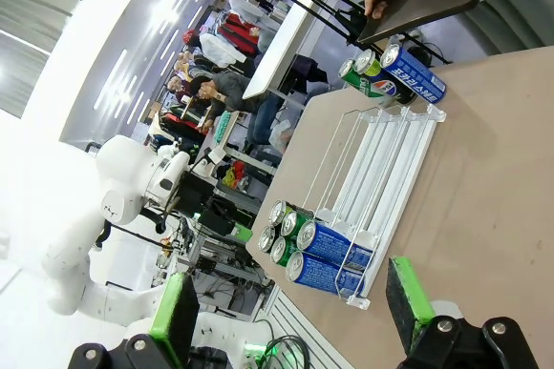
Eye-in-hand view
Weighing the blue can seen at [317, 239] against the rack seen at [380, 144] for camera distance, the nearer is the blue can.
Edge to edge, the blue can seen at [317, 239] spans 47 millimetres.
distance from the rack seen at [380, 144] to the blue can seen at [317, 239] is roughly 285 millimetres
